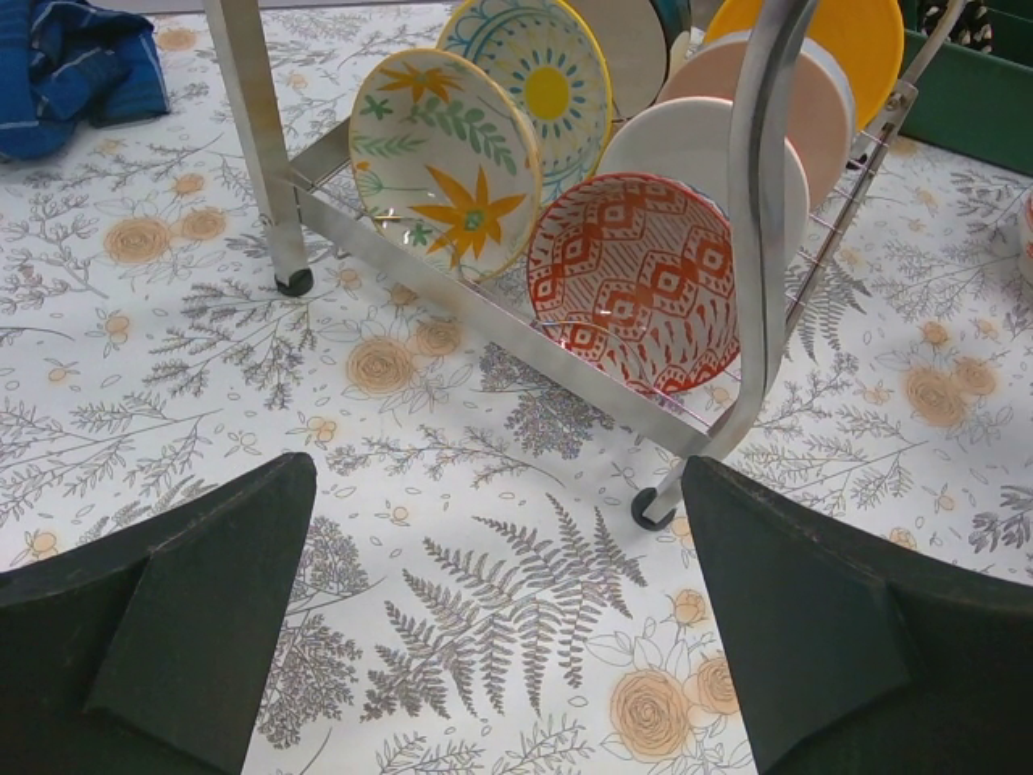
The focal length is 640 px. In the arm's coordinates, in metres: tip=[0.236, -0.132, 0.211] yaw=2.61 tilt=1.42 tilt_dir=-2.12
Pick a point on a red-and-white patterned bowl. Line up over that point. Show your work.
Red-and-white patterned bowl: at (630, 257)
Spot straight below the gripper: (443, 627)
Offset right in the image ≈ 0.084 m
Offset up in the image ≈ 0.176 m
Image right, in the arm's axes = (cos(yaw), sin(yaw)) = (cos(2.61), sin(2.61)) = (-0.862, 0.507)
Image up, in the arm's axes = (-sin(yaw), cos(yaw)) = (-0.507, -0.862)
Move = offset right × image right + offset up × image up = 0.084 × (-0.862, 0.507) + 0.176 × (-0.507, -0.862) = (-0.162, -0.109) m
Target = tip + move = (0.236, -0.132) + (-0.162, -0.109) = (0.074, -0.241) m
Distance to move = √((-0.162)² + (-0.109)²) = 0.195 m
Lined up to begin with (within 0.02 m)? 0.195 ≥ 0.02, so no
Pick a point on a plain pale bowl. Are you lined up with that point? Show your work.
Plain pale bowl: at (675, 141)
Spot straight below the gripper: (443, 627)
Offset right in the image ≈ 0.098 m
Offset up in the image ≈ 0.216 m
Image right, in the arm's axes = (cos(yaw), sin(yaw)) = (cos(2.61), sin(2.61)) = (-0.862, 0.507)
Image up, in the arm's axes = (-sin(yaw), cos(yaw)) = (-0.507, -0.862)
Move = offset right × image right + offset up × image up = 0.098 × (-0.862, 0.507) + 0.216 × (-0.507, -0.862) = (-0.194, -0.137) m
Target = tip + move = (0.236, -0.132) + (-0.194, -0.137) = (0.042, -0.269) m
Distance to move = √((-0.194)² + (-0.137)²) = 0.237 m
Lined up (within 0.02 m)? 0.237 ≥ 0.02, so no
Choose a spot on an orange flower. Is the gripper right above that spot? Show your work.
Orange flower: at (472, 217)
Spot straight below the gripper: (443, 627)
Offset right in the image ≈ 0.000 m
Offset up in the image ≈ 0.224 m
Image right, in the arm's axes = (cos(yaw), sin(yaw)) = (cos(2.61), sin(2.61)) = (-0.862, 0.507)
Image up, in the arm's axes = (-sin(yaw), cos(yaw)) = (-0.507, -0.862)
Move = offset right × image right + offset up × image up = 0.000 × (-0.862, 0.507) + 0.224 × (-0.507, -0.862) = (-0.114, -0.193) m
Target = tip + move = (0.236, -0.132) + (-0.114, -0.193) = (0.122, -0.325) m
Distance to move = √((-0.114)² + (-0.193)²) = 0.224 m
Lined up (within 0.02 m)? 0.224 ≥ 0.02, so no
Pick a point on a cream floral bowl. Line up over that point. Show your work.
Cream floral bowl: at (443, 149)
Spot straight below the gripper: (443, 627)
Offset right in the image ≈ -0.021 m
Offset up in the image ≈ 0.249 m
Image right, in the arm's axes = (cos(yaw), sin(yaw)) = (cos(2.61), sin(2.61)) = (-0.862, 0.507)
Image up, in the arm's axes = (-sin(yaw), cos(yaw)) = (-0.507, -0.862)
Move = offset right × image right + offset up × image up = -0.021 × (-0.862, 0.507) + 0.249 × (-0.507, -0.862) = (-0.108, -0.225) m
Target = tip + move = (0.236, -0.132) + (-0.108, -0.225) = (0.128, -0.357) m
Distance to move = √((-0.108)² + (-0.225)²) = 0.250 m
Lined up to begin with (within 0.02 m)? 0.250 ≥ 0.02, so no
